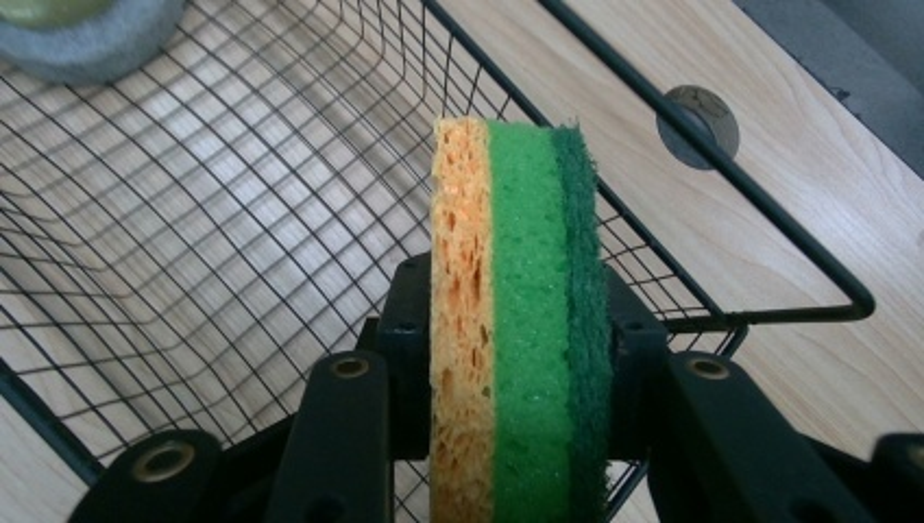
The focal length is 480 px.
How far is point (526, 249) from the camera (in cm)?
6.9
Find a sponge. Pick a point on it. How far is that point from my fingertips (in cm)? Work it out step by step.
Where the fingertips would meet: pixel (498, 288), depth ≈ 11.2 cm
Sponge: pixel (521, 371), depth ≈ 6.6 cm
Forward = object depth - fingertip depth = 6.6 - 11.2 = -4.6 cm
Right of the fingertips ≈ 0.0 cm
Down from the fingertips ≈ 0.9 cm
Total distance = sqrt(forward^2 + right^2 + down^2) = sqrt((-4.6)^2 + 0.0^2 + 0.9^2) = 4.7 cm
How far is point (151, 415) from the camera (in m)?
0.173
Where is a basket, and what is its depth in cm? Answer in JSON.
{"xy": [216, 184], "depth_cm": 20.0}
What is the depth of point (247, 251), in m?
0.195
